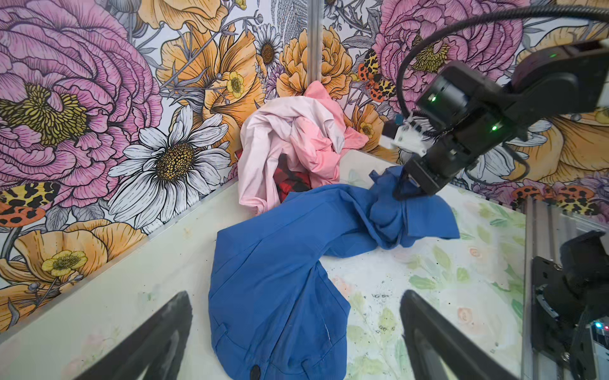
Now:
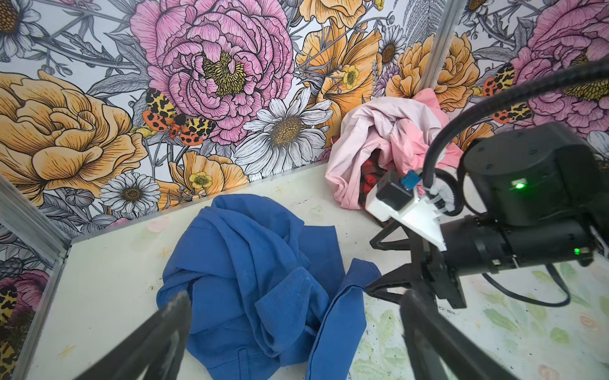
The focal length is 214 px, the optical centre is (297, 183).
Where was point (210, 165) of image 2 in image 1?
[73, 238]
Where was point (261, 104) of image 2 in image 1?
[127, 140]
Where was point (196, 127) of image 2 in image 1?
[23, 198]
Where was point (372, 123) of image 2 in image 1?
[270, 129]
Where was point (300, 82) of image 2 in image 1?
[173, 101]
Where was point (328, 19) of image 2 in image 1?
[185, 24]
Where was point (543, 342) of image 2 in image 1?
[454, 286]
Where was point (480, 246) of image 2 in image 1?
moved
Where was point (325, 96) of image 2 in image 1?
[213, 110]
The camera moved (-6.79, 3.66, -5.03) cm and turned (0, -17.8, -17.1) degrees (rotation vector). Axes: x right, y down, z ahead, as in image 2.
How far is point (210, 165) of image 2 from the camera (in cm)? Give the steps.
In image 1: (73, 238)
Lens distortion: small
Corrected for the turn = (73, 238) rotated by (0, 17.8, 17.1) degrees = (176, 181)
Disparity in x = 176 - 210 = -34 px
Pixels from centre = 176 - 297 = -121 px
Depth = (focal length * move right - pixels from centre * move ahead) / disparity = (214 * (-6.79) - (-121) * (-5.03)) / (-34) = (-1453.06 - 608.63) / (-34) = -2061.69 / (-34) = 60.6 cm
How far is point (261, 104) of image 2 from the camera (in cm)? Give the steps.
In image 1: (127, 140)
Lens distortion: small
Corrected for the turn = (127, 140) rotated by (0, 17.8, 17.1) degrees = (231, 115)
Disparity in x = 231 - 261 = -30 px
Pixels from centre = 231 - 297 = -66 px
Depth = (focal length * move right - pixels from centre * move ahead) / disparity = (214 * (-6.79) - (-66) * (-5.03)) / (-30) = (-1453.06 - 331.98) / (-30) = -1785.04 / (-30) = 59.5 cm
